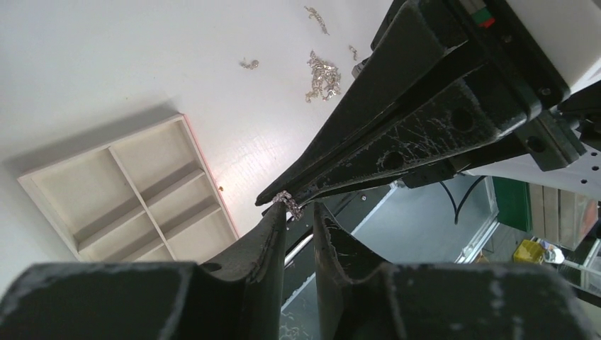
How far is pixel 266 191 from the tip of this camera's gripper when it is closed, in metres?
0.022

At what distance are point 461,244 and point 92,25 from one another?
930 mm

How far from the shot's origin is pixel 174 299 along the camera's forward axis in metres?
0.031

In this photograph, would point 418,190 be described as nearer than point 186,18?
No

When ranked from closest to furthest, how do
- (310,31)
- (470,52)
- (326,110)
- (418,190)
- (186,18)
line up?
1. (470,52)
2. (186,18)
3. (310,31)
4. (326,110)
5. (418,190)

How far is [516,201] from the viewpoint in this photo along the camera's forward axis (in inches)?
34.06

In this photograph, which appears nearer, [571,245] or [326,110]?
[326,110]

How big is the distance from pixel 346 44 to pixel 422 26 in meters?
0.435

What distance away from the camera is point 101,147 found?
31.6cm

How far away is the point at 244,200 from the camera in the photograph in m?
0.451

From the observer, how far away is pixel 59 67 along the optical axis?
30.5 cm

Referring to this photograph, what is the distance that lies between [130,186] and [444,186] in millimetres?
659

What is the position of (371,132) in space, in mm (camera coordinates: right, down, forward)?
(29, -16, 125)

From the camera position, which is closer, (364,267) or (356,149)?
(364,267)

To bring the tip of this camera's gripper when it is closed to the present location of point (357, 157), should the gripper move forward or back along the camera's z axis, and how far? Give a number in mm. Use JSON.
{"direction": "back", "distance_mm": 18}

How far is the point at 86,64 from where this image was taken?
0.315m

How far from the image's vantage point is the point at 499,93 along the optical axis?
8.8cm

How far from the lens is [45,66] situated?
0.299 metres

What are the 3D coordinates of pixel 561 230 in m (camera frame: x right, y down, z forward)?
(0.714, 0.163, 0.829)

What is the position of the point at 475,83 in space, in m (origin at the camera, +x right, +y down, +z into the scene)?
(0.051, -0.026, 0.089)

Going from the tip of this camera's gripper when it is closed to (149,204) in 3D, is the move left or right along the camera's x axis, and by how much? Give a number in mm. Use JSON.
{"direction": "left", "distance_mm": 179}

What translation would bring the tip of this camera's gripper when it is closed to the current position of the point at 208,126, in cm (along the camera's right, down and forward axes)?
(-12.2, -7.6, 24.9)

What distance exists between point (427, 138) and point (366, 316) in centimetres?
8.3

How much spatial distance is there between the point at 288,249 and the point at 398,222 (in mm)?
282

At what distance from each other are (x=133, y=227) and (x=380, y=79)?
360 mm

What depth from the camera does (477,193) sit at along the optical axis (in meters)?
0.847

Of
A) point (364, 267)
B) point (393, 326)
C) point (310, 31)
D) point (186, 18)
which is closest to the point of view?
point (393, 326)
